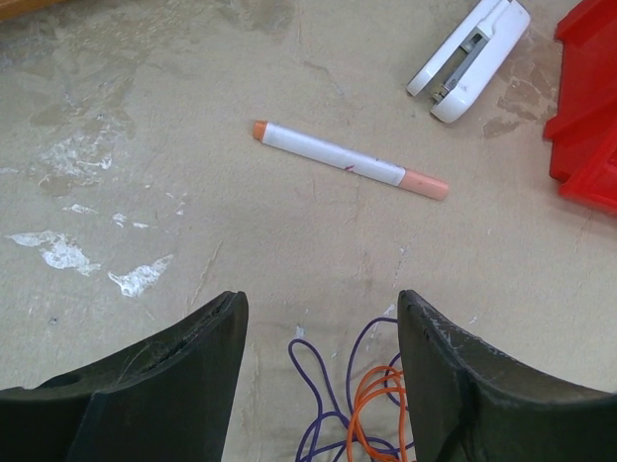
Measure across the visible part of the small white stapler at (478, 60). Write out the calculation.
True size ≈ 3.8 cm
Edges: (449, 35), (494, 74)
Size in the image = √((494 − 449)² + (74 − 35)²) = 60 px
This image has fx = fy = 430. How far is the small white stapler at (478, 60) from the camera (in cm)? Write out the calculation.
Distance = focal length × true size ÷ size in the image = 430 × 3.8 ÷ 60 = 27.2 cm
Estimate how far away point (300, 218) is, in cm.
24.5
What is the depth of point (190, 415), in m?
0.092
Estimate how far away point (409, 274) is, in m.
0.257
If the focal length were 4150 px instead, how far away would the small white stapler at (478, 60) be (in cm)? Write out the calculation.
Distance = focal length × true size ÷ size in the image = 4150 × 3.8 ÷ 60 = 262.8 cm
